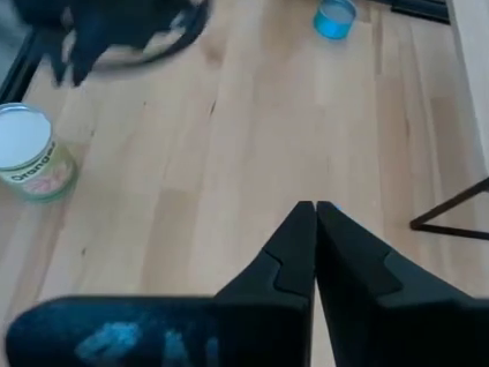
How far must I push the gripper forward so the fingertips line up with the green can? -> 8.8 inches
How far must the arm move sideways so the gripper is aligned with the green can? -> 9.7 inches to the left
